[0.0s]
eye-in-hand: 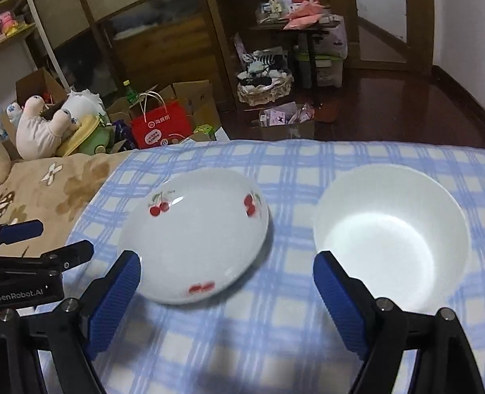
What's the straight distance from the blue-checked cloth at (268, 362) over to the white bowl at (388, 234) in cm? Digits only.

17.7

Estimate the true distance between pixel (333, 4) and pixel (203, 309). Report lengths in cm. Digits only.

183.4

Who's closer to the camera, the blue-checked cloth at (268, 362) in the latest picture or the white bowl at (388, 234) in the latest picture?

blue-checked cloth

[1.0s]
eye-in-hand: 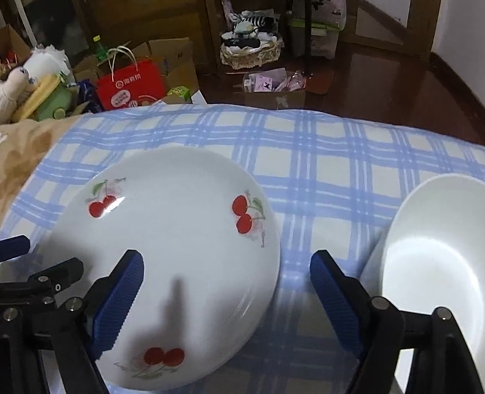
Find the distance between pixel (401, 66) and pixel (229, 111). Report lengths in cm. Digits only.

167.4

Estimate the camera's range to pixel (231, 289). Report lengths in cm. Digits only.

15.2

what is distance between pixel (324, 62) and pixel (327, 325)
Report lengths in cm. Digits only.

137.2

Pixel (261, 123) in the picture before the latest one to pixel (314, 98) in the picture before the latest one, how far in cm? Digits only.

39.0

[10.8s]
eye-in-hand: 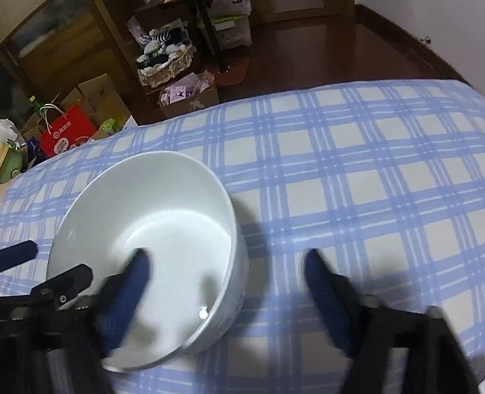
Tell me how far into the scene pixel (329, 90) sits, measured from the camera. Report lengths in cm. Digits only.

24.7

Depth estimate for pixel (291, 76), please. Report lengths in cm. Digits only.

104.5

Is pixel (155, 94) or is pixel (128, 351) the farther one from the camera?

pixel (155, 94)

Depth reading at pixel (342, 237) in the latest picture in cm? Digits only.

16.5

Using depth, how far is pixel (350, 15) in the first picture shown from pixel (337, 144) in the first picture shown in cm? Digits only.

160.1

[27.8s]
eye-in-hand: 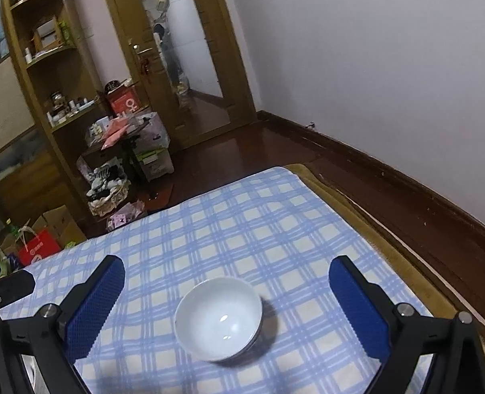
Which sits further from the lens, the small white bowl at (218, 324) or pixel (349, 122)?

pixel (349, 122)

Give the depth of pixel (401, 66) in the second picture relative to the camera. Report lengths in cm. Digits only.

124.5

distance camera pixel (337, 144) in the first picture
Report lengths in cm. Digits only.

33.7

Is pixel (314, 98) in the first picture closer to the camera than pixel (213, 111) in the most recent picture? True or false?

true

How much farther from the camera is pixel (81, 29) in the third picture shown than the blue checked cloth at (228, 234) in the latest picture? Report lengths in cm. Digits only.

38.3

